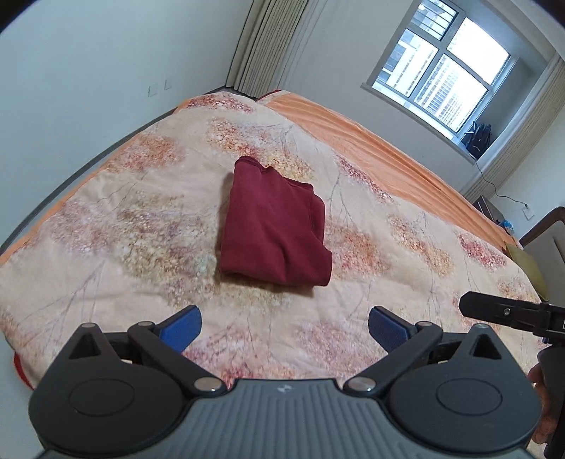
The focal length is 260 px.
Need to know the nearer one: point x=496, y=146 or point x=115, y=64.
point x=115, y=64
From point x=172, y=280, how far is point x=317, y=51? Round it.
2.5 m
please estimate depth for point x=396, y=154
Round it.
1.3 m
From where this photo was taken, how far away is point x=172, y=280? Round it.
0.4 m
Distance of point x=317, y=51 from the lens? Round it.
2.0 m
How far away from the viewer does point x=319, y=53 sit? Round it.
2.0 m
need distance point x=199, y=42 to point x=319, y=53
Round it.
1.1 m
